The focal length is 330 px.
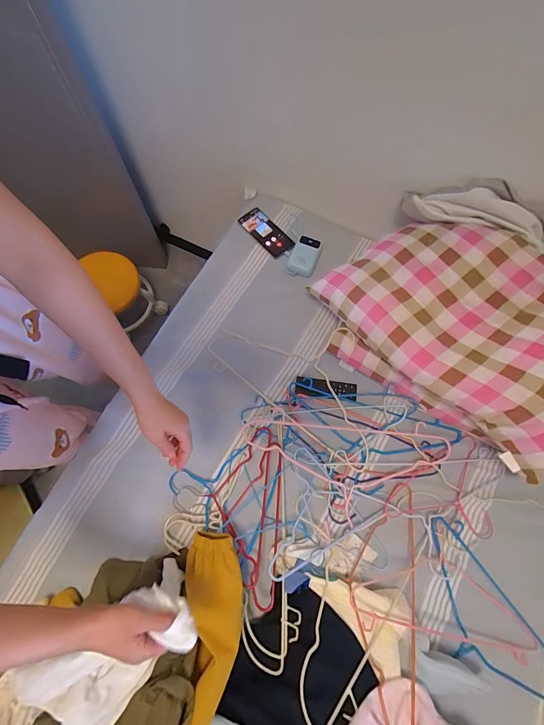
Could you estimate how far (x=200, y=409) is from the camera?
28.87 inches

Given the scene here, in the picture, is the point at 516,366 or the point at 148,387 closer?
the point at 148,387

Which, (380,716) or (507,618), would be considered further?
(507,618)

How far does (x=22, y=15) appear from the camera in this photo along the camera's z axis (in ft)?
1.95

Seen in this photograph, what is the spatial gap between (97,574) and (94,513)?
10.9cm

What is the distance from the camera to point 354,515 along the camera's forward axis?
0.66 metres

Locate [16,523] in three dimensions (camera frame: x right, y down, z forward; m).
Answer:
(-0.845, 0.533, 1.081)

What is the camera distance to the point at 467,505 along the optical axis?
66.0cm

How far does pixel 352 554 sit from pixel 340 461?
172 mm

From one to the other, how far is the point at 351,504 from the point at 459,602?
254 mm

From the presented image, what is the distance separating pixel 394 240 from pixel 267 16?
48.4cm

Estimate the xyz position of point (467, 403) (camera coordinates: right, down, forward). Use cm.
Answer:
(35.8, 7.4, 60.0)

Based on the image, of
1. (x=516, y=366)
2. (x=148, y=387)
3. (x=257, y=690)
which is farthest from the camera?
(x=516, y=366)

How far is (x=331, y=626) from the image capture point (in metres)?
0.55

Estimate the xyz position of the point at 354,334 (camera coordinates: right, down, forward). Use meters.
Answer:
(0.179, -0.061, 0.706)

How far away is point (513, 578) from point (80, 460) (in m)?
0.90

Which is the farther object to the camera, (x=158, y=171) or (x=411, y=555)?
(x=158, y=171)

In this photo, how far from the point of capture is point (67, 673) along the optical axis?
47.2 centimetres

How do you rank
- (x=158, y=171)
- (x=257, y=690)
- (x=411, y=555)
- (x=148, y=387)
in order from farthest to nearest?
(x=158, y=171) > (x=411, y=555) > (x=257, y=690) > (x=148, y=387)

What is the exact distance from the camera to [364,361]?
720mm

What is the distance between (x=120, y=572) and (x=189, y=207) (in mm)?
1069

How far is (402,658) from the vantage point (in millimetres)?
556

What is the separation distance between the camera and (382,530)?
64.6 cm
